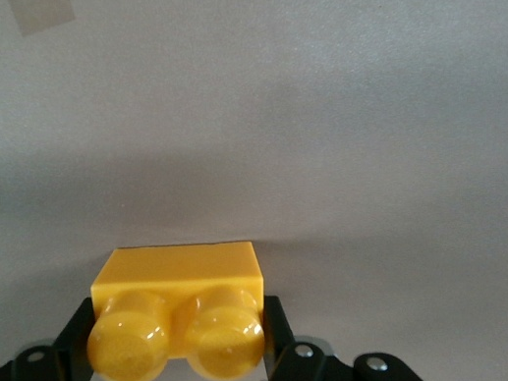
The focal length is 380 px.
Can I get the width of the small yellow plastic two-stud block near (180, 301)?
around 5.7 cm
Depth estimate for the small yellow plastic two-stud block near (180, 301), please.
around 13.8 cm
